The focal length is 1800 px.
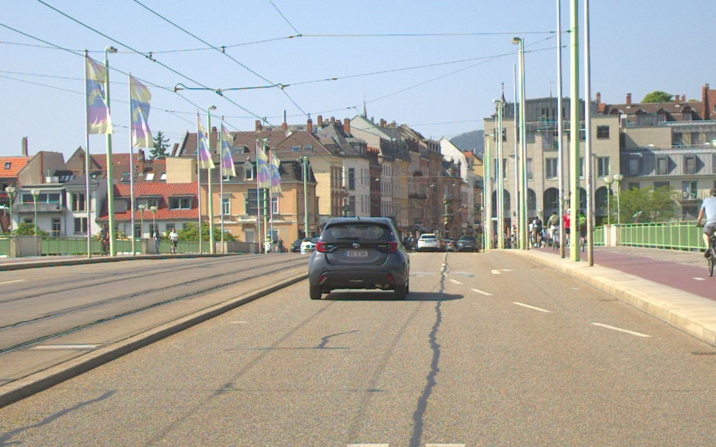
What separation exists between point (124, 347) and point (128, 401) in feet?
14.8

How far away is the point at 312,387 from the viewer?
51.7 feet

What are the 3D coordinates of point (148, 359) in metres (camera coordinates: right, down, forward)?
(-2.18, 1.41, 18.67)

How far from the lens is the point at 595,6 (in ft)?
172

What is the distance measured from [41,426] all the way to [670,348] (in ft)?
31.0

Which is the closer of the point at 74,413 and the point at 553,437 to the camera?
the point at 553,437

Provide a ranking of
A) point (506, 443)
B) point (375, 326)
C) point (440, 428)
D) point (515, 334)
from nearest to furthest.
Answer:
point (506, 443)
point (440, 428)
point (515, 334)
point (375, 326)

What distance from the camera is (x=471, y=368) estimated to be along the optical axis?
58.3 ft

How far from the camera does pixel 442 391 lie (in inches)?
632

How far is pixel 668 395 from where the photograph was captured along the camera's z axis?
49.8 feet

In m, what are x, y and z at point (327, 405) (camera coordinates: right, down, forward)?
(-0.24, 1.44, 14.27)

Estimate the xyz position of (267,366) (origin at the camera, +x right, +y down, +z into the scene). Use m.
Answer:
(-0.91, 1.42, 17.93)

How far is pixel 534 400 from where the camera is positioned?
14.7 metres

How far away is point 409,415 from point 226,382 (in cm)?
296

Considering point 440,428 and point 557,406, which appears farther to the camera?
point 557,406

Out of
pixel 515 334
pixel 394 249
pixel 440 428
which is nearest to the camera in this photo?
pixel 440 428

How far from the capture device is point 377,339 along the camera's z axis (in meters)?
21.5

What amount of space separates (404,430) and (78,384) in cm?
424

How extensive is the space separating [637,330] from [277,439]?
11.9 meters

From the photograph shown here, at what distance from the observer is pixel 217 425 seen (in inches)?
510

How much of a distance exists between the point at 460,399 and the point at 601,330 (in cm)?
905

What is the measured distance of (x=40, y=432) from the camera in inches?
496

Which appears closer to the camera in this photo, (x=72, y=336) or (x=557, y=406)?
(x=557, y=406)
